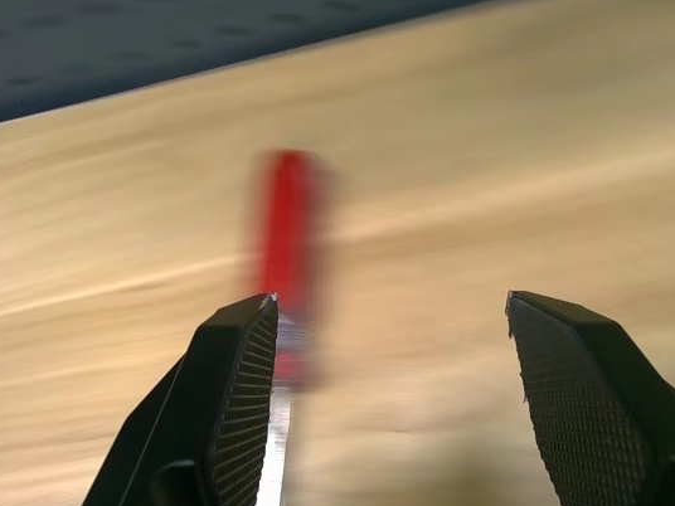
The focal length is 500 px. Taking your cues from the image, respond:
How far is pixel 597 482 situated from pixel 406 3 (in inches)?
9.66

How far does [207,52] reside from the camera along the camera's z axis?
26.6 cm

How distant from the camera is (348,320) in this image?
20.1 cm

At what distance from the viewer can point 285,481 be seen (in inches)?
6.90

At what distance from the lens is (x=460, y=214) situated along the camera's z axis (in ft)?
0.714

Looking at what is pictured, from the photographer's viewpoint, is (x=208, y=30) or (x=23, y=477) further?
(x=208, y=30)

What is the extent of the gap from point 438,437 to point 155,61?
232 millimetres

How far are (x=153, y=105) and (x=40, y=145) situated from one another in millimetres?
66

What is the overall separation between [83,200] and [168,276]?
71mm

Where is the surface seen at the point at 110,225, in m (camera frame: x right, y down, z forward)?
(-0.111, -0.013, 0.246)

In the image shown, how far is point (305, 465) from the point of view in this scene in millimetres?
177

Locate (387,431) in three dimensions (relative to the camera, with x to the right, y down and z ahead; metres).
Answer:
(0.018, 0.064, 0.177)

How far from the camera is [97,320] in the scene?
22.2 cm

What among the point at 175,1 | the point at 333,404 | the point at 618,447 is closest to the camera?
the point at 618,447

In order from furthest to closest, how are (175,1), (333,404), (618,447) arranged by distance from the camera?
(175,1) → (333,404) → (618,447)

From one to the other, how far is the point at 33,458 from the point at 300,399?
4.28 inches

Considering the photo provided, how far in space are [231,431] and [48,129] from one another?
0.917 feet

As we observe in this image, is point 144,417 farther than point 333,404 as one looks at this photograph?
No

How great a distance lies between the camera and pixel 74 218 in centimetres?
25.2

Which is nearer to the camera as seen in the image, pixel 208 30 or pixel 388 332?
pixel 388 332

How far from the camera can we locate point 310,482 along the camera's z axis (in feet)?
0.569

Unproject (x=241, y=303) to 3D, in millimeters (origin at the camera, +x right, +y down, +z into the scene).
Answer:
(-17, 9, 91)

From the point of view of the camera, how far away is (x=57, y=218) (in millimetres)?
255
